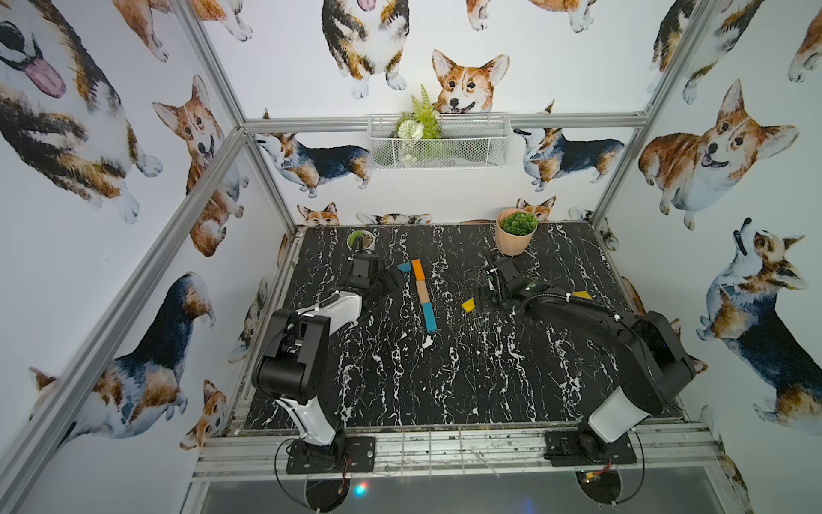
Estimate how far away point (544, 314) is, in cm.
61.6
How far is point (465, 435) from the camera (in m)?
0.790
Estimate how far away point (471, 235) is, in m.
1.219
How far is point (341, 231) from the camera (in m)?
1.239
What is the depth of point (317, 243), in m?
1.191
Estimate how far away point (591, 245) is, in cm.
118.1
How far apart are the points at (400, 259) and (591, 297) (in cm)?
64.6
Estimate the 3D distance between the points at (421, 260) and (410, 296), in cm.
14.8
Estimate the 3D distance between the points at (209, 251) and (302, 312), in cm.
44.2
